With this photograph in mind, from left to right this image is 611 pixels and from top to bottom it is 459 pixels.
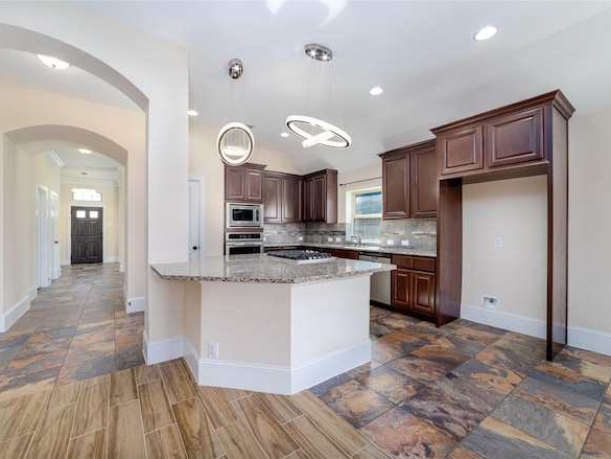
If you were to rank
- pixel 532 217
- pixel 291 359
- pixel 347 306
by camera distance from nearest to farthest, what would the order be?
pixel 291 359 → pixel 347 306 → pixel 532 217

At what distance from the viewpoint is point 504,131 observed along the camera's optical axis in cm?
281

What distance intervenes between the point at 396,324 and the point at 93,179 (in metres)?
10.2

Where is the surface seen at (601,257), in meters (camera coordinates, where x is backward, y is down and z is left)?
(-2.75, 0.28, -2.93)

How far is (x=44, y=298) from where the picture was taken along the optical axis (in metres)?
4.61

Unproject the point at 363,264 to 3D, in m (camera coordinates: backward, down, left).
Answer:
(-2.54, 0.32, -0.54)

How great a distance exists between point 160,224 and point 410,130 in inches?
141

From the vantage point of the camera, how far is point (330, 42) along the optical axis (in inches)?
97.8

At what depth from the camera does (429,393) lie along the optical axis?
82.4 inches

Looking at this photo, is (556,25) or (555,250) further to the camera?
(555,250)

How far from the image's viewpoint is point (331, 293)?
2297 mm

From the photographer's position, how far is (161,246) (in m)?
2.51

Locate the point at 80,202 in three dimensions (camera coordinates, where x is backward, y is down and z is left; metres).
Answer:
(-8.89, -0.88, 7.34)

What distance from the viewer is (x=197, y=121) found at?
4461mm

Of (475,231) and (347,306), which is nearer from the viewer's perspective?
(347,306)

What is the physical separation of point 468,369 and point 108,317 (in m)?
4.36

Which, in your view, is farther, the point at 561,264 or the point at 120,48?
the point at 561,264

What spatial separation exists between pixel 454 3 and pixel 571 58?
1.32m

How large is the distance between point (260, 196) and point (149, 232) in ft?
9.84

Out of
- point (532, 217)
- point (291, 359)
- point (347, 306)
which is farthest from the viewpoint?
point (532, 217)

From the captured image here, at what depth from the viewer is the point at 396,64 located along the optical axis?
2.80 metres

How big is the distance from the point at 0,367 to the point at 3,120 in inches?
104

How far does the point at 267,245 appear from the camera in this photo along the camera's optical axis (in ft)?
19.0
